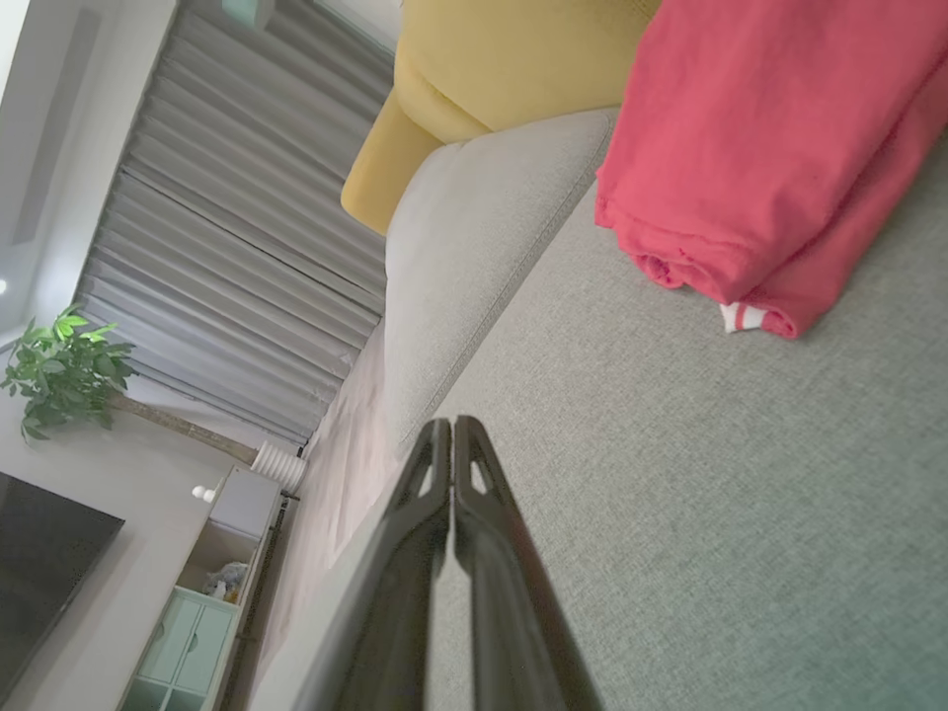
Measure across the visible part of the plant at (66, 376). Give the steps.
True size: about 71.6 cm
Edges: (40, 439), (86, 331)
Size in the image = sqrt((86 - 40)^2 + (439 - 331)^2) = 117 px
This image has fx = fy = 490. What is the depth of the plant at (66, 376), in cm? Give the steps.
Distance from the camera = focal length * true size / size in the image = 490 * 71.6 / 117 = 299.9 cm
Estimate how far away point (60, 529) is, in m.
2.406
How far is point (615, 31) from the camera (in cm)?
48.3
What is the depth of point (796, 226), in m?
0.156
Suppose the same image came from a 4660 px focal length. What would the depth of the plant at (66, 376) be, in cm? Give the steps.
Distance from the camera = focal length * true size / size in the image = 4660 * 71.6 / 117 = 2851.8 cm
